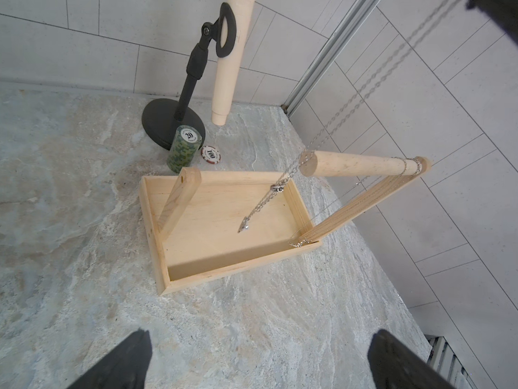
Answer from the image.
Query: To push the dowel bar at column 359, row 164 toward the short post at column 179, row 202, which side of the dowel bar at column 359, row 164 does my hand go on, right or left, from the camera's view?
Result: Right.
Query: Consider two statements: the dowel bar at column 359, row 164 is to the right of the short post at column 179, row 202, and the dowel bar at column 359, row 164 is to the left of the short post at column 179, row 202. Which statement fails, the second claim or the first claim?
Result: The second claim.
